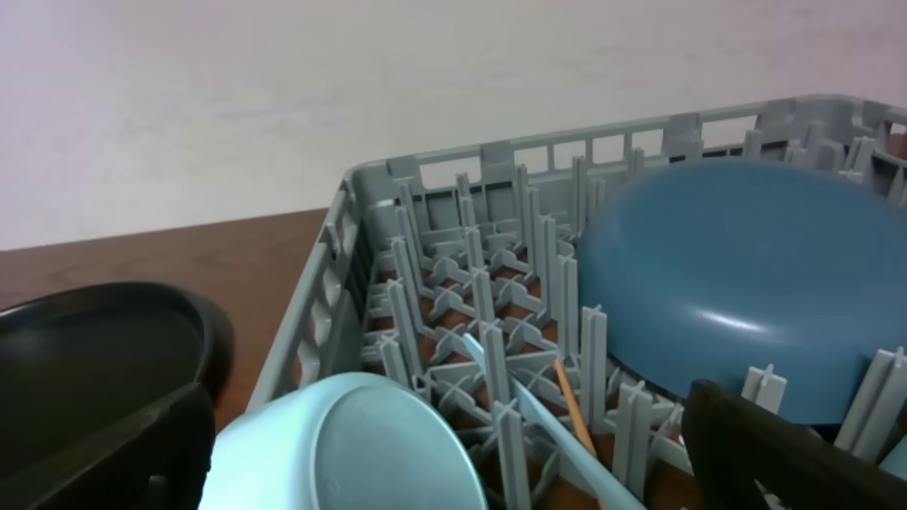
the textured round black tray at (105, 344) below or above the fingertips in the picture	above
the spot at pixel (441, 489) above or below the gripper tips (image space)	below
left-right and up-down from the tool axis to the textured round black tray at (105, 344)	31.1 cm to the left, then 17.4 cm down
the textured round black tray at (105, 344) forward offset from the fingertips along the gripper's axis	26.4 cm
